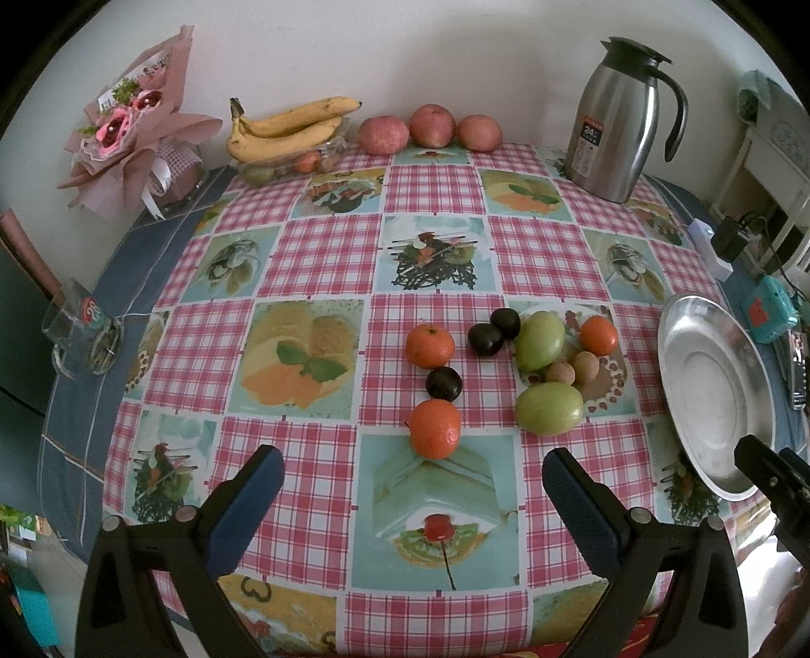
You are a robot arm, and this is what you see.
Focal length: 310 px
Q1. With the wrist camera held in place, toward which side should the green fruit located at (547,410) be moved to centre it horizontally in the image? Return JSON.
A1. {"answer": "left"}

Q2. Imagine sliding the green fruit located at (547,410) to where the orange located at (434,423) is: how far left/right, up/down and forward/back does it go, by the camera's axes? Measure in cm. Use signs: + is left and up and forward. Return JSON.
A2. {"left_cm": 8, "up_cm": -1, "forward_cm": 0}

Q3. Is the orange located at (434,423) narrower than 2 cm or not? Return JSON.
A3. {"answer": false}

